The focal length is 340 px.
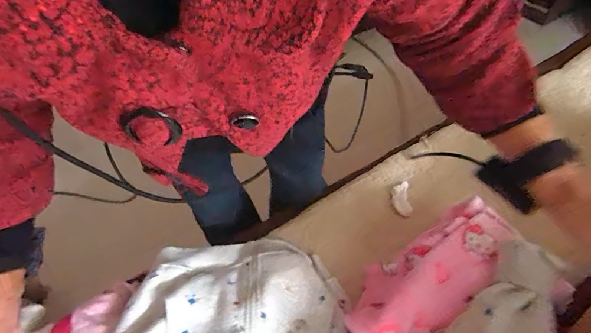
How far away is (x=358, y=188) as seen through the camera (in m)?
0.752

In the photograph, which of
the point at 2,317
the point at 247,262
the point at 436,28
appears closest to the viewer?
the point at 436,28

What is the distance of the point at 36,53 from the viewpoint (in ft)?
0.590

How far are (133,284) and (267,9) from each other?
618 millimetres

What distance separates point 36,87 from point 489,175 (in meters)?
0.418

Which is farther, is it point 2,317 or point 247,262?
point 247,262

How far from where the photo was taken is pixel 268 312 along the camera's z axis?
1.818 feet

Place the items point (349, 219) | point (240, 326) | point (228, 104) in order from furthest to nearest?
point (349, 219)
point (240, 326)
point (228, 104)

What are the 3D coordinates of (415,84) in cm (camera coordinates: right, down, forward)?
(19.3, -13.2, 53.8)

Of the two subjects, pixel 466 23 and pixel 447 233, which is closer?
pixel 466 23

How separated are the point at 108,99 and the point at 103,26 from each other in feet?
0.261

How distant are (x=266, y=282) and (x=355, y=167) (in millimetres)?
310

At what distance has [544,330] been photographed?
0.399 metres

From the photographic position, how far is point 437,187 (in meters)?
0.744

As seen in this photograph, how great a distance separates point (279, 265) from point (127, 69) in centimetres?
47.1

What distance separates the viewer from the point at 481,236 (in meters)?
0.523

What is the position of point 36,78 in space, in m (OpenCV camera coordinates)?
(-0.150, -0.051, 0.194)

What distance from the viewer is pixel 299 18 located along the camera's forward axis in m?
0.176

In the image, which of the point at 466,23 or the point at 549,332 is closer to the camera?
the point at 466,23

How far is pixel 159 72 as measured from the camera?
0.232 meters

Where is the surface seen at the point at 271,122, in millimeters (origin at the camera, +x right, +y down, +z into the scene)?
(-21, -39, 297)

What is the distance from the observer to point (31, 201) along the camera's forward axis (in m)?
0.401

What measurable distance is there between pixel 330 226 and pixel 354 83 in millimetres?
300
